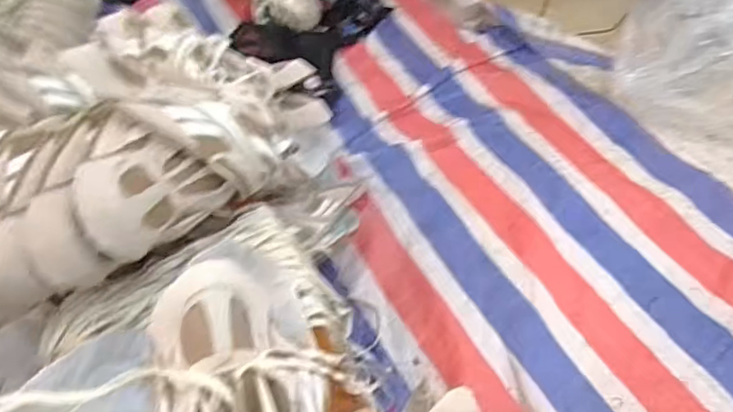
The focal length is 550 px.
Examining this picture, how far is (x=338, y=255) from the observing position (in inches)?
38.20

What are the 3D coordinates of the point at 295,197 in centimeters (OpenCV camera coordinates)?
(-10.4, -1.4, 84.9)

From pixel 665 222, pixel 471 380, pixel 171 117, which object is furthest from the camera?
pixel 665 222

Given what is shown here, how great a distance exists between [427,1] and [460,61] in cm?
24.6

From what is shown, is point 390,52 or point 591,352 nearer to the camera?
point 591,352

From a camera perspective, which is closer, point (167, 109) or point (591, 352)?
point (167, 109)

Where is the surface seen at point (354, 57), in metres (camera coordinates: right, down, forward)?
(-0.027, -0.354, 1.310)

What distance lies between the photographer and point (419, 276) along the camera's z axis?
943 mm

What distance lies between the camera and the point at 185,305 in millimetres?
448

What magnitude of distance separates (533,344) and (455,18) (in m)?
0.850

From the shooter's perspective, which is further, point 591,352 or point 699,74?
point 699,74

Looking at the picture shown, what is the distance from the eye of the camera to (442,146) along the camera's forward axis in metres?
1.118

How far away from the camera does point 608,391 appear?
2.593 feet

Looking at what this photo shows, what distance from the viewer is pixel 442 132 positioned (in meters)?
1.139

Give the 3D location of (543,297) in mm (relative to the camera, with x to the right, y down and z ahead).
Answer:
(294, 152, 894)

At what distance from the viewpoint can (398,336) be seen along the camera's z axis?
89.1 cm

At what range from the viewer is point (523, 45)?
1264mm

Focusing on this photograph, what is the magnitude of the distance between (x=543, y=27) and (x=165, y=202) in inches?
41.18

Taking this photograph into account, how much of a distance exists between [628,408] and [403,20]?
1.008m

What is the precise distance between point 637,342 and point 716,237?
0.252 meters

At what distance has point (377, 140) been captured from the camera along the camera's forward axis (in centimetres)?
115.6

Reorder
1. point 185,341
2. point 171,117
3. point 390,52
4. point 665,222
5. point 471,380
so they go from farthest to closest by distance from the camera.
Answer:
1. point 390,52
2. point 665,222
3. point 471,380
4. point 171,117
5. point 185,341

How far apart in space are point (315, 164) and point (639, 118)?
0.681m
